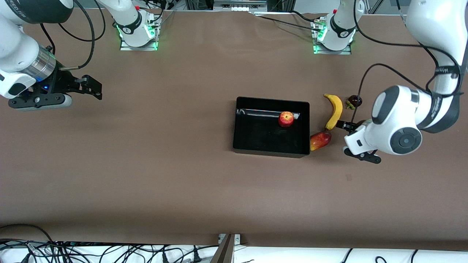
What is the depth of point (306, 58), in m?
1.237
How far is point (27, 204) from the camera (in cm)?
100.6
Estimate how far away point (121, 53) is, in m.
1.257
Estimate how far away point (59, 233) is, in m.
0.966
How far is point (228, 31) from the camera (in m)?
1.288
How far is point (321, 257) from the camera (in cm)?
95.0
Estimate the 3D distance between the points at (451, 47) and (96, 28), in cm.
150.9
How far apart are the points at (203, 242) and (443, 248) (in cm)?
96.8
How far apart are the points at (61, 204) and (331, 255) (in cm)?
113.2
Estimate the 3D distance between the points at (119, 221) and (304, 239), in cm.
76.1
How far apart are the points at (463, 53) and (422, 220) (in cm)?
73.3
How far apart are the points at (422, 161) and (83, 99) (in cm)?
160.8
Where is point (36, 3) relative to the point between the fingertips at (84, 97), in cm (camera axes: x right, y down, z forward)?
8.5, -13.5, -27.4
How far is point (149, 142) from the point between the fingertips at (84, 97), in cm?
41.9
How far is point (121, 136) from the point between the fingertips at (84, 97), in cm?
42.0
